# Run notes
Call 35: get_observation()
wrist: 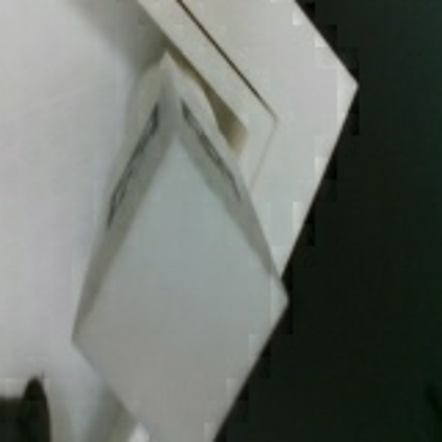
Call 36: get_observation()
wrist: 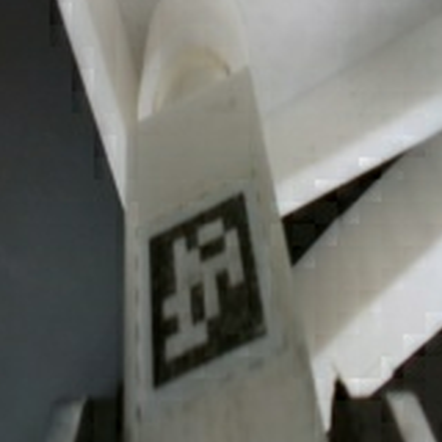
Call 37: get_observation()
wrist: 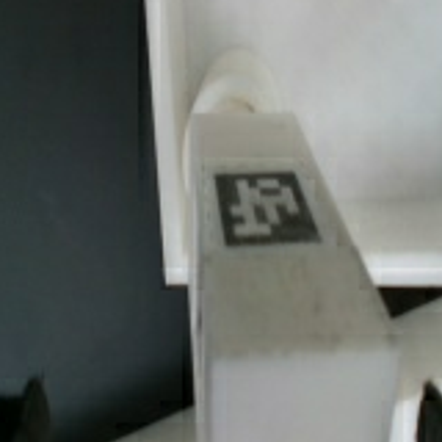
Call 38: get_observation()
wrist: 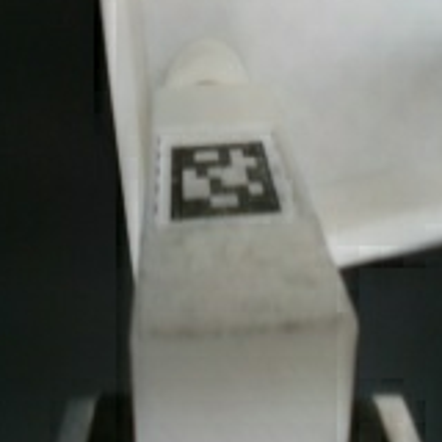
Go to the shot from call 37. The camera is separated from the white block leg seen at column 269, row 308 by 81 mm.
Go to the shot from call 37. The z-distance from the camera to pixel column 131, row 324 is 201 mm.
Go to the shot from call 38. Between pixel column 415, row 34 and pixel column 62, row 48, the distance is 119 mm.
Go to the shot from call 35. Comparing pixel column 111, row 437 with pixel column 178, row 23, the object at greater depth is pixel column 111, row 437.
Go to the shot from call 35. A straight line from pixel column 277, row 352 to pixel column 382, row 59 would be 83 mm long.
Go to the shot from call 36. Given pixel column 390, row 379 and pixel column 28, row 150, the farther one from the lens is pixel column 390, row 379.
